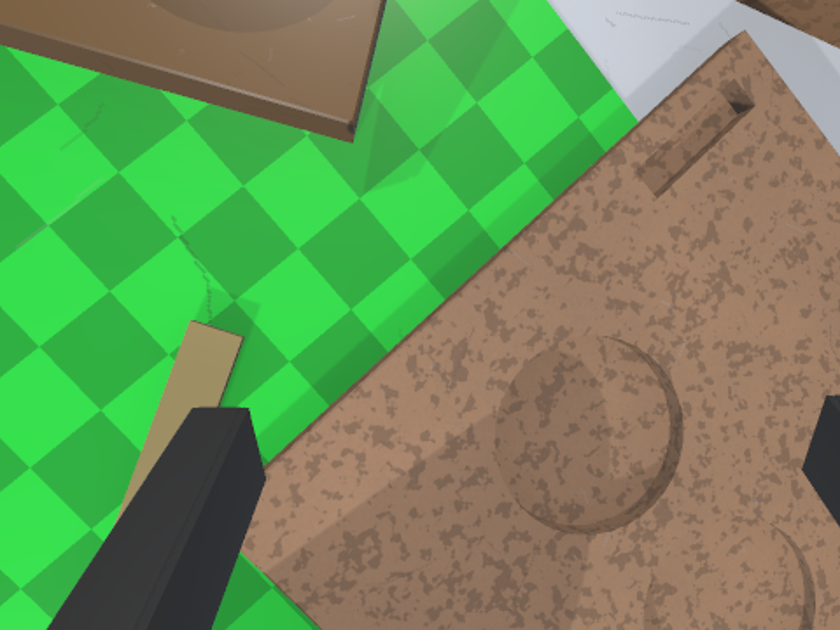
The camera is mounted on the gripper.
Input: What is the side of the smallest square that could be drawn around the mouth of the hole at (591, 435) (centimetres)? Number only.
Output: 4.3
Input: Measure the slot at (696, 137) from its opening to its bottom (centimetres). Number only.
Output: 0.6
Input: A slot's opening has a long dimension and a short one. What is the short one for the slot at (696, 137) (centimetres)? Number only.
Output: 0.8
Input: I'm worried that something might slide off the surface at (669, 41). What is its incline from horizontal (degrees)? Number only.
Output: 0
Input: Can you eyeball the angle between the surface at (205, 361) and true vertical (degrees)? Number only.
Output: 90
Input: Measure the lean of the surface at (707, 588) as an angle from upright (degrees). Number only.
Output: 90
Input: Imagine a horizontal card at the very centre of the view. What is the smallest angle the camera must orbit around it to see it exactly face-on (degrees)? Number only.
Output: 7
